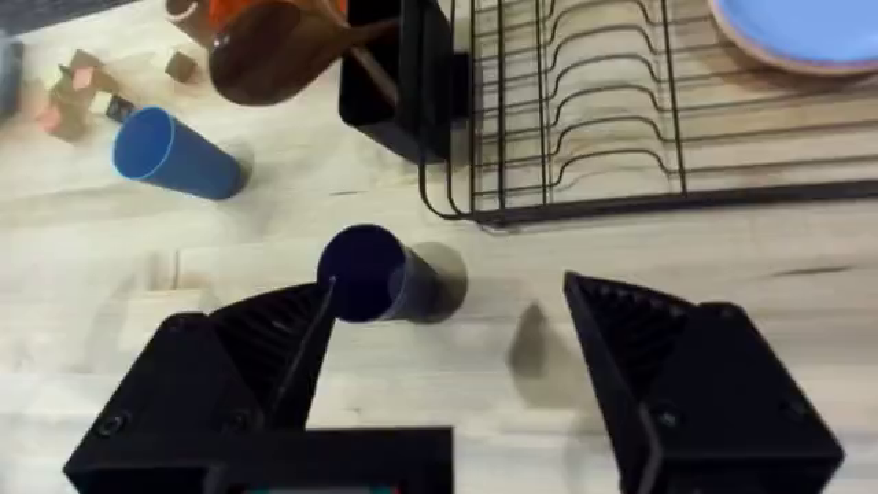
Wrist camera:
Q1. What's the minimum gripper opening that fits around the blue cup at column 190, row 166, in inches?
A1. 2.5 inches

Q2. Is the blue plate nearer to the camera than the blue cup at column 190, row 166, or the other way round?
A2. the blue plate

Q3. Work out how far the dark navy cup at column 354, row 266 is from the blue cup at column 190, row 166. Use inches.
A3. 9.1 inches

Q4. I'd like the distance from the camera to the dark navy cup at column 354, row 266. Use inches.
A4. 15.4 inches

